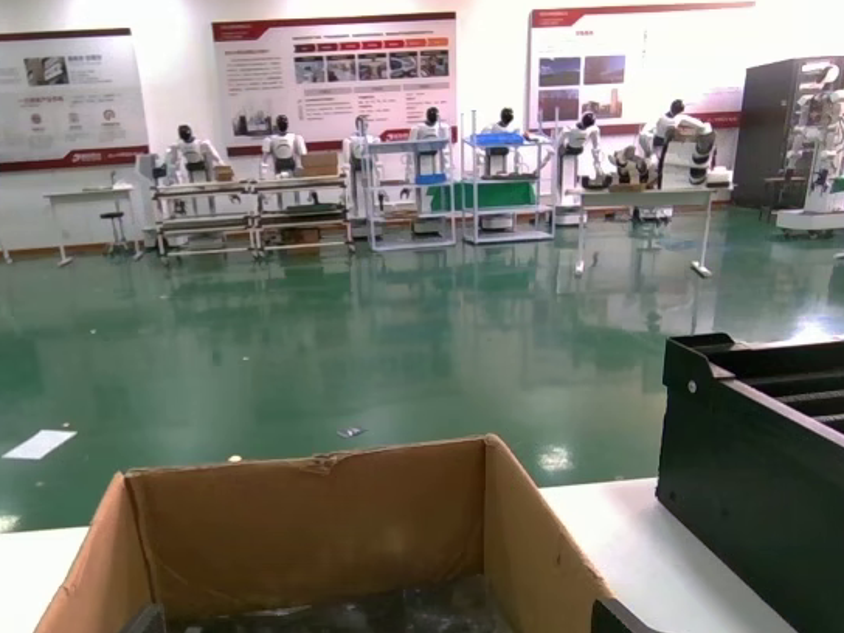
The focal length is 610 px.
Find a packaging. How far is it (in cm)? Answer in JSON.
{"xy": [239, 537], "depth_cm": 39.8}
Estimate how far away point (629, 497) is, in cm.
59.6
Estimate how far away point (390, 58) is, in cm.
647.7
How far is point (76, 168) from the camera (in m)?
6.40
